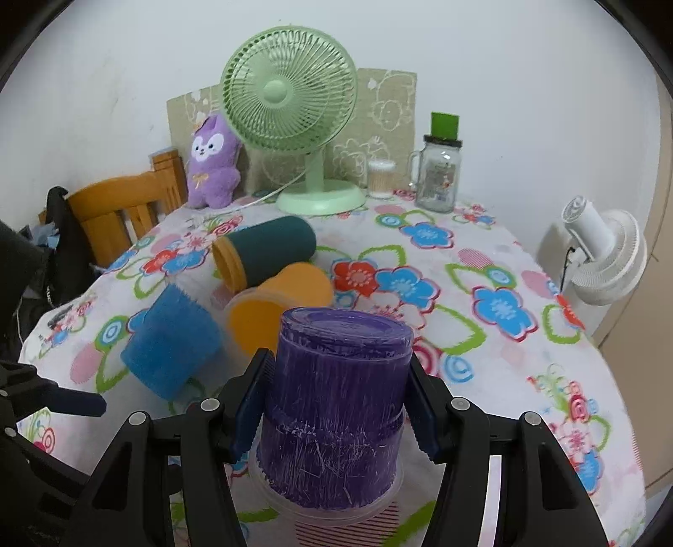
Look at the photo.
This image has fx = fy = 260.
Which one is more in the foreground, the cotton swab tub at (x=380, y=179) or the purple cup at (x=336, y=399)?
the purple cup
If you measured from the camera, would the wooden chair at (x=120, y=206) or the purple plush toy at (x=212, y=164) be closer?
the purple plush toy
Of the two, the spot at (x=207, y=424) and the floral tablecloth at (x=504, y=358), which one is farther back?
the floral tablecloth at (x=504, y=358)
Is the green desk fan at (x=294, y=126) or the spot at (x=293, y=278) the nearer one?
the spot at (x=293, y=278)
